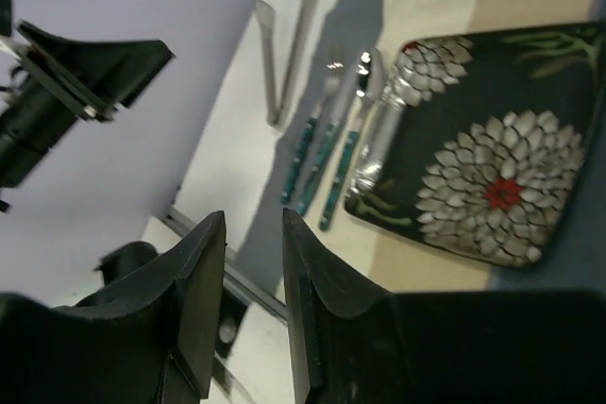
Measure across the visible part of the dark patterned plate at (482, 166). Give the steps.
Physical size ≈ 19.2 cm
Opposite edges: (441, 248), (516, 30)
Size in pixels = √((516 - 441)² + (248 - 30)²) = 231 px
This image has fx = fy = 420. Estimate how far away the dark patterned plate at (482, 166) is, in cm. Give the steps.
Distance = focal length · physical size / size in pixels = 420 · 19.2 / 231 = 34.9 cm
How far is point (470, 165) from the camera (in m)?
0.353
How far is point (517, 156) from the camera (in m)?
0.324
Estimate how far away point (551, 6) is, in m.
0.346
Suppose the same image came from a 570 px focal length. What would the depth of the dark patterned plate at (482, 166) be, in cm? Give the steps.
Distance = focal length · physical size / size in pixels = 570 · 19.2 / 231 = 47.4 cm
